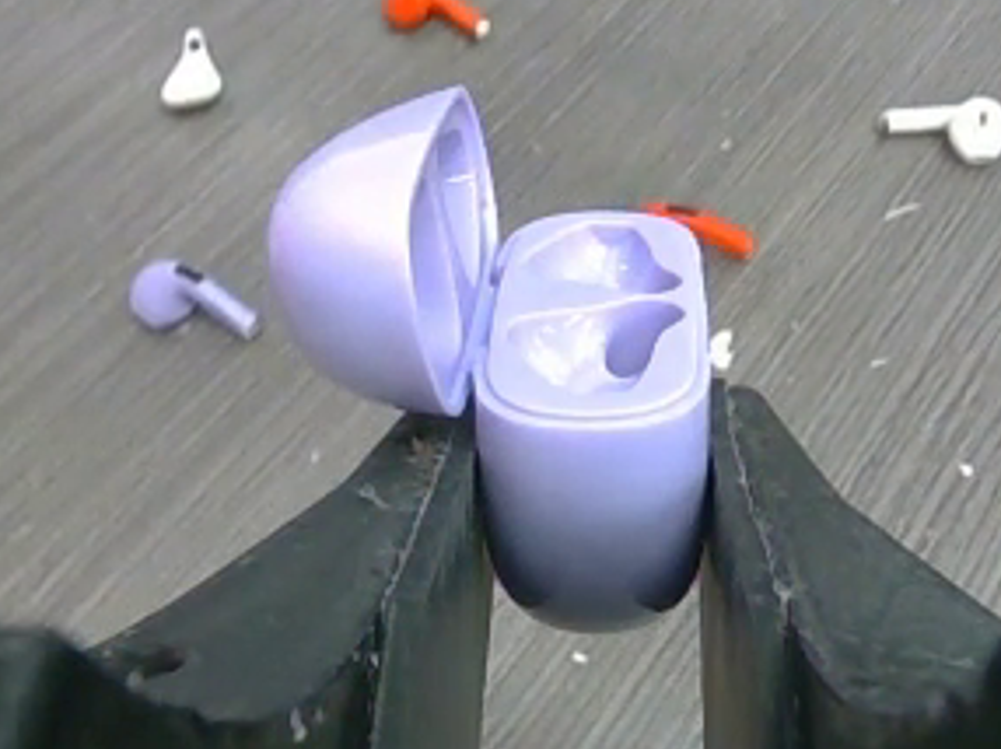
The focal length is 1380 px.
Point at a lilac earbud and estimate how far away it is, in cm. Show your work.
Position in the image: (166, 288)
Endpoints: (130, 292), (242, 302)
Size in pixels = sqrt((242 - 130)^2 + (302 - 292)^2) = 112 px
Physical size ≈ 2.8 cm
Depth = focal length * physical size / size in pixels = 1380 * 2.8 / 112 = 34.5 cm
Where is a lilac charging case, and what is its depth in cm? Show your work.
Position in the image: (561, 330)
Endpoints: (355, 130), (698, 528)
Size in pixels = sqrt((698 - 355)^2 + (528 - 130)^2) = 525 px
Physical size ≈ 4.5 cm
Depth = focal length * physical size / size in pixels = 1380 * 4.5 / 525 = 11.8 cm
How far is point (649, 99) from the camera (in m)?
0.383
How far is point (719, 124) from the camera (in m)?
0.376
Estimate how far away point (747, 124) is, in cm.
37.5
